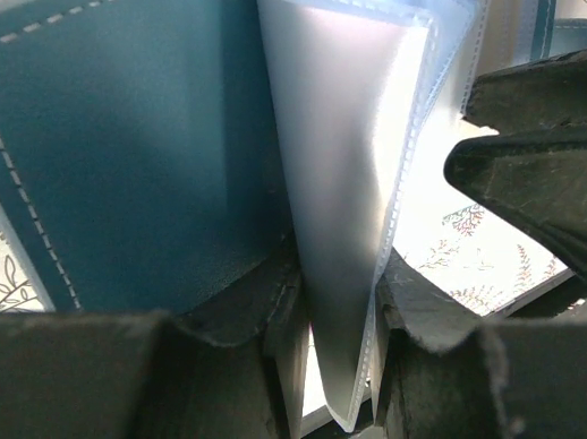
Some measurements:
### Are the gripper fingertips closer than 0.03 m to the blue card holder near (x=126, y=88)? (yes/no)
No.

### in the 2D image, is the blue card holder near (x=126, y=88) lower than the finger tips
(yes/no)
No.

